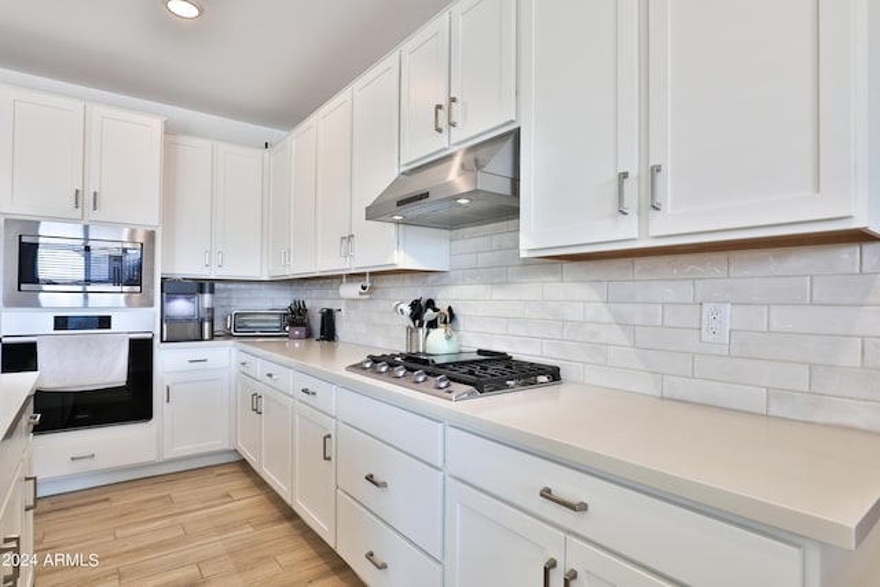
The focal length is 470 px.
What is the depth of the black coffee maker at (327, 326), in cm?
342.2
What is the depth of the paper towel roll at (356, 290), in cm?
279.5
